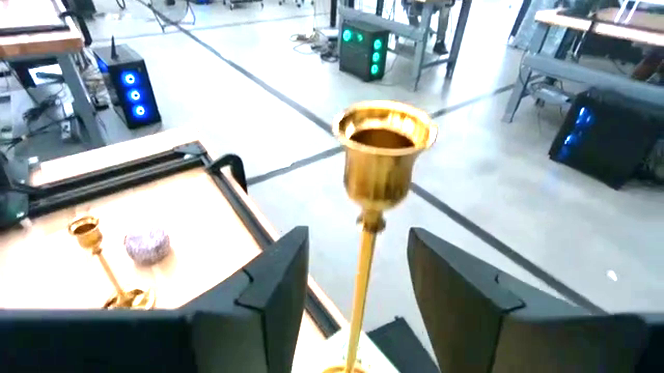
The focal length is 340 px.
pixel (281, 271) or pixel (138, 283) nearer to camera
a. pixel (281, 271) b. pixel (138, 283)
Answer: a
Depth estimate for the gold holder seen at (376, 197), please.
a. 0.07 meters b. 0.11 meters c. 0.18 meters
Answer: b
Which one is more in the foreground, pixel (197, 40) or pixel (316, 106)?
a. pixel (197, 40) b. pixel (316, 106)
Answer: b
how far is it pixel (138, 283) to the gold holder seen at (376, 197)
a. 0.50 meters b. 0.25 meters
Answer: a
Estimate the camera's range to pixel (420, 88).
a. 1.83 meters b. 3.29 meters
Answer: b
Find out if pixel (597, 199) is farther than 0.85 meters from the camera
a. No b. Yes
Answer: b
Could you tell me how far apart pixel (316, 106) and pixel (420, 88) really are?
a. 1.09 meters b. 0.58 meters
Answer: a
